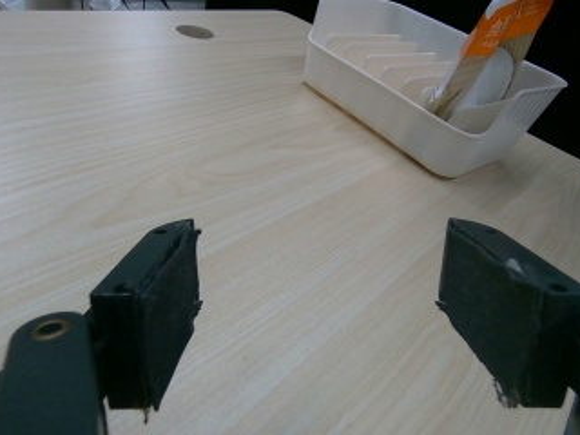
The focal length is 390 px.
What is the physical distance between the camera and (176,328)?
8.3 cm

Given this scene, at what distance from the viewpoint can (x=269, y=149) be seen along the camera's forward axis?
332 mm

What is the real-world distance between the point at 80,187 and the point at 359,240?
0.606 feet

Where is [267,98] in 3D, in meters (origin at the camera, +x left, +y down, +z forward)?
(0.023, -0.123, 0.406)

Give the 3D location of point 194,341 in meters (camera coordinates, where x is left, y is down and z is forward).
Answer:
(0.045, 0.059, 0.188)

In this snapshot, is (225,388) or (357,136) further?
(357,136)

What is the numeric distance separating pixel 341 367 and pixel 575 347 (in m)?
0.139

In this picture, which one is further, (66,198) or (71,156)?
(71,156)

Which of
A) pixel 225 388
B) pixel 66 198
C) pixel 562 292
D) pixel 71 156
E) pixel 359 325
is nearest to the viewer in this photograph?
pixel 562 292

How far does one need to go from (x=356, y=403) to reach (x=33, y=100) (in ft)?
1.042

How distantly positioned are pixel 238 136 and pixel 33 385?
0.298 metres

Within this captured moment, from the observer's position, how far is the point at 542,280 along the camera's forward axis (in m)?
0.070

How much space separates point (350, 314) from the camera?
22.0 centimetres

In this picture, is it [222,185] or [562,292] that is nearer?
[562,292]

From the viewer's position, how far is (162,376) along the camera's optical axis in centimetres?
7.5

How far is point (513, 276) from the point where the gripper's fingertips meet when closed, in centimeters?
5.2

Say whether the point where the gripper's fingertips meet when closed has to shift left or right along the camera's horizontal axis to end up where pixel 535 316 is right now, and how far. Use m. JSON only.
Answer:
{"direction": "right", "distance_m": 0.033}

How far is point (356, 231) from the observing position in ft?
0.909

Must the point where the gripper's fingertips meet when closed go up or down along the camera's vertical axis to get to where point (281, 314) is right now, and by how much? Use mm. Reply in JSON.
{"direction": "down", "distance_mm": 44}

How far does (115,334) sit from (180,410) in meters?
0.114

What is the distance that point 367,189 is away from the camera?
0.320 m

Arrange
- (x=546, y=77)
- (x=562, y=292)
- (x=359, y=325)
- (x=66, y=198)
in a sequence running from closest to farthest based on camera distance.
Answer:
(x=562, y=292), (x=359, y=325), (x=66, y=198), (x=546, y=77)

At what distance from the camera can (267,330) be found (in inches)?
7.92

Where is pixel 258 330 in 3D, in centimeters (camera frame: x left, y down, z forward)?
(1.6, 5.8, 20.0)

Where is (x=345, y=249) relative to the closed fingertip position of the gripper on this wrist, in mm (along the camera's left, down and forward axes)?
(-27, 13, 147)

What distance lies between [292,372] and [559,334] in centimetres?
13.8

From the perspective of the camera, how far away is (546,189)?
1.313 ft
